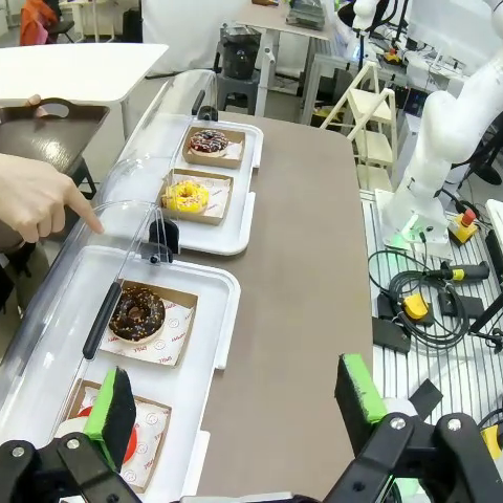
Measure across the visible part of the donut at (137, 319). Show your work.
Real size ≈ 9.0 cm
Opposite edges: (128, 341), (150, 290)
Size in pixels = √((150 − 128)² + (341 − 290)²) = 56 px
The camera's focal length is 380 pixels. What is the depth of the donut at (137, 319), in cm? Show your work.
Depth = focal length × real size ÷ size in pixels = 380 × 9.0 ÷ 56 = 61.1 cm
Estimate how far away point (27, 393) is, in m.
0.51
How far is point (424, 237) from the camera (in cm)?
92.2
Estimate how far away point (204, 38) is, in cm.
289.2
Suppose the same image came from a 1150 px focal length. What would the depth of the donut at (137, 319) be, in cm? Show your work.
Depth = focal length × real size ÷ size in pixels = 1150 × 9.0 ÷ 56 = 184.8 cm
